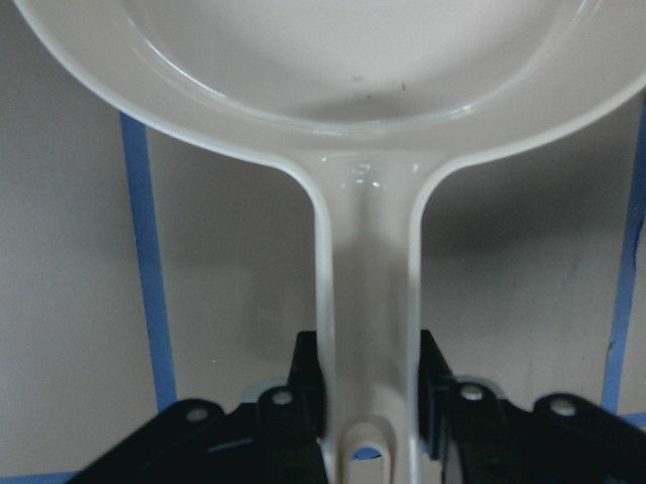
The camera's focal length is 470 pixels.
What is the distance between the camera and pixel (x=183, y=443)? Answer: About 94 millimeters.
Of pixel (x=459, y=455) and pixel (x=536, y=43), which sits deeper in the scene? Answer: Pixel (x=536, y=43).
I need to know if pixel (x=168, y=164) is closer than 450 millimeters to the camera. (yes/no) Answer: Yes.
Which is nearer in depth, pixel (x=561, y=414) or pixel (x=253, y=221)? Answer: Pixel (x=561, y=414).
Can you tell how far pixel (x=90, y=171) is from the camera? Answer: About 205 millimeters.
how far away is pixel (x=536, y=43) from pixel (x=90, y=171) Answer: About 193 millimeters.
